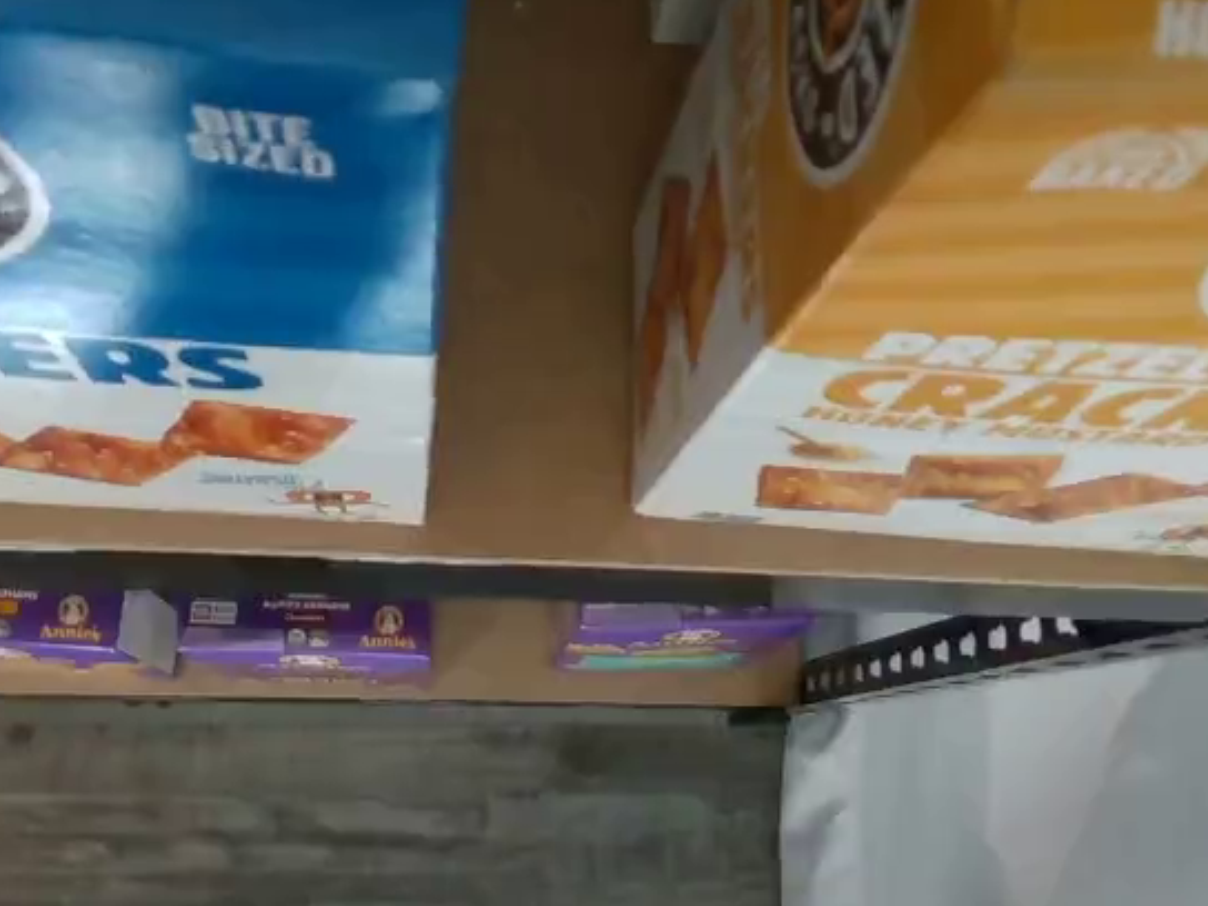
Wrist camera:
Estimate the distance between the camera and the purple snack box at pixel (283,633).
The purple snack box at pixel (283,633) has a depth from the camera of 748 mm.
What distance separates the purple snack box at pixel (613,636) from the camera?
From where the picture was taken, the purple snack box at pixel (613,636) is about 801 mm away.
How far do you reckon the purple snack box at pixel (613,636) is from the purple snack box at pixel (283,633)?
The 3D distance between the purple snack box at pixel (613,636) and the purple snack box at pixel (283,633) comes to 195 mm.
